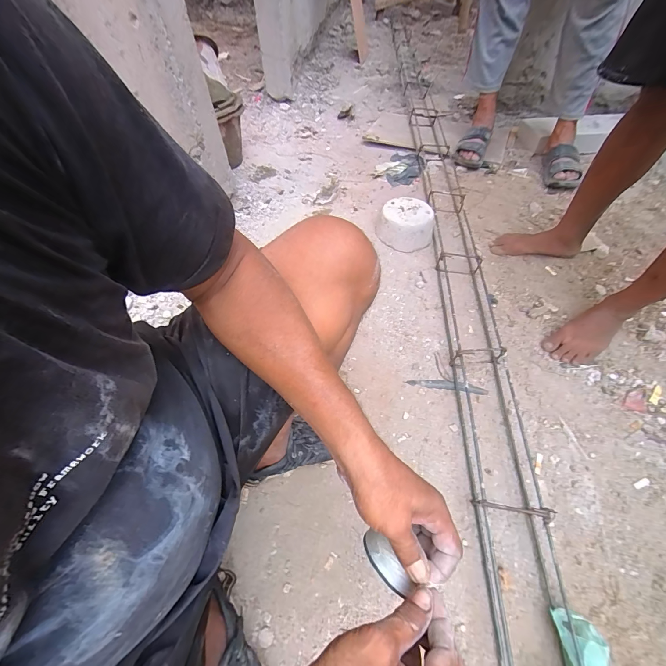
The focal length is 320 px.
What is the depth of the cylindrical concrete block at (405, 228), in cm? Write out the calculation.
Edge pixels: (375, 224), (434, 224)
Actual size across the view ≈ 18.7 cm
Size in the image = 434 - 375 = 59 px
Depth = focal length * actual size / size in the image = 320 * 18.7 / 59 = 101.4 cm
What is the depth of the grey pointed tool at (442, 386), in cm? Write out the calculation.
Edge pixels: (406, 380), (488, 391)
Actual size across the view ≈ 19.3 cm
Size in the image = sqrt((488 - 406)^2 + (391 - 380)^2) = 83 px
Depth = focal length * actual size / size in the image = 320 * 19.3 / 83 = 74.4 cm
